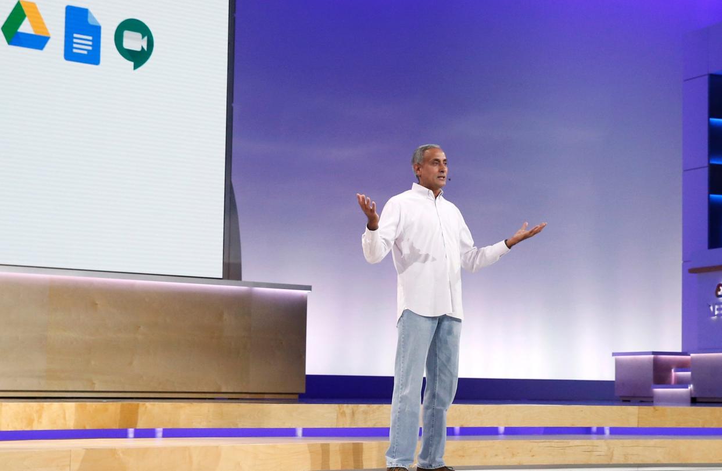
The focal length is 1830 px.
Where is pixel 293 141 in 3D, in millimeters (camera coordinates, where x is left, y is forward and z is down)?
(635, 17266, -893)

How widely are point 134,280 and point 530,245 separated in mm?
9088

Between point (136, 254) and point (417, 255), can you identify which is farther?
point (136, 254)

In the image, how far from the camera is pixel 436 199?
24.1 feet

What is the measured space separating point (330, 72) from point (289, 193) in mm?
1445

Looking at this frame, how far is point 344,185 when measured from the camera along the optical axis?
17.6 metres

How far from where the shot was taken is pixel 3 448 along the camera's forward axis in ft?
23.3

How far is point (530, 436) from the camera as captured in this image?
9.39 m

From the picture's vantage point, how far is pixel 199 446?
7.52 meters

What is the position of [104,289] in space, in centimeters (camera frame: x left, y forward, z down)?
(145, 1035, 30)

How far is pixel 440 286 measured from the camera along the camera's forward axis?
6.96 m

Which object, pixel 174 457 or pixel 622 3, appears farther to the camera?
pixel 622 3

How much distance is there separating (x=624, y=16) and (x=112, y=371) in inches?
461

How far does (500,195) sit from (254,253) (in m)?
3.33

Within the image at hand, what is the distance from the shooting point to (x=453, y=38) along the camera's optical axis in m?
18.9

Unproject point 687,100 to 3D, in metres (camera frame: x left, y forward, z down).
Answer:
(-3.41, 19.08, -1.41)

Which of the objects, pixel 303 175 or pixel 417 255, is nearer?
pixel 417 255

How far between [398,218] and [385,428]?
10.1ft

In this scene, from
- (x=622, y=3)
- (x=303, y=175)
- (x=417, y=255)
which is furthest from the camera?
(x=622, y=3)

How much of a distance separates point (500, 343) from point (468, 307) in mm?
557

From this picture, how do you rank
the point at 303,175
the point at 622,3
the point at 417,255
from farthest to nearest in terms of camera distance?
the point at 622,3
the point at 303,175
the point at 417,255

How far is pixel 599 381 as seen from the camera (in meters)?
18.9

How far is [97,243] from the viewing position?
10227 mm
